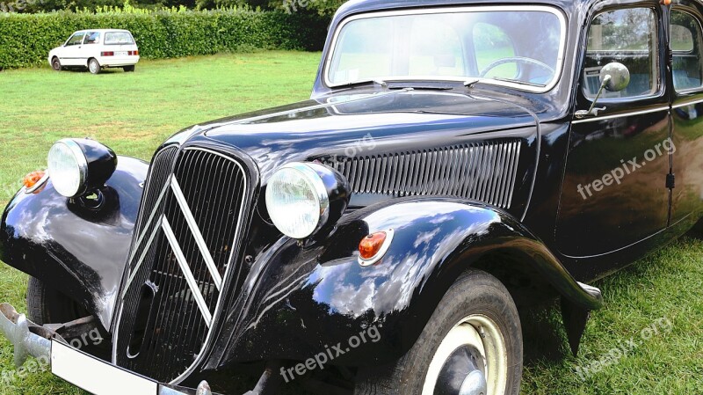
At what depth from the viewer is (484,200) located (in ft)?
9.87

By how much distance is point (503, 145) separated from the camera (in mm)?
3031

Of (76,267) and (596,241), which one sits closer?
(76,267)

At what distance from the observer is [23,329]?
2.60 metres

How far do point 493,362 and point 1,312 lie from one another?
6.40 ft

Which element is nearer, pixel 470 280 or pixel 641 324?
pixel 470 280

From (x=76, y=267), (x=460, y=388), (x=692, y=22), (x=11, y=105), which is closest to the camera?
(x=460, y=388)

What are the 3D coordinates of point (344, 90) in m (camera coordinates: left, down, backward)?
(0.04, -0.61, -3.84)

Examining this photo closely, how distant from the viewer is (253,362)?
95.3 inches

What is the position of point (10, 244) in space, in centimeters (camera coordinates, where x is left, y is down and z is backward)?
(152, 21, -304)

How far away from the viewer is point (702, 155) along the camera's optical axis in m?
4.25

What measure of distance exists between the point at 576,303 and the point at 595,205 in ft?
2.36

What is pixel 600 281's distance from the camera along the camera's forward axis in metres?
4.28

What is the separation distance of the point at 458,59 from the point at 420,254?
5.31ft

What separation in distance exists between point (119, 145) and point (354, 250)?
310 inches

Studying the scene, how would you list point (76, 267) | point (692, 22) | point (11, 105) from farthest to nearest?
point (11, 105), point (692, 22), point (76, 267)

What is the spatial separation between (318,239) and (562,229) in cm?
148

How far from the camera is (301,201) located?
7.43 ft

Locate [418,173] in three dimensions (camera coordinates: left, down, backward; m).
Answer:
(-0.28, -0.10, -2.78)

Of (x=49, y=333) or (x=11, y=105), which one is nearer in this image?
(x=49, y=333)

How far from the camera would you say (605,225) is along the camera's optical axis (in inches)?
139

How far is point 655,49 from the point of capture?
12.3ft

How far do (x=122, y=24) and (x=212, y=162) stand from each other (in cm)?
2523
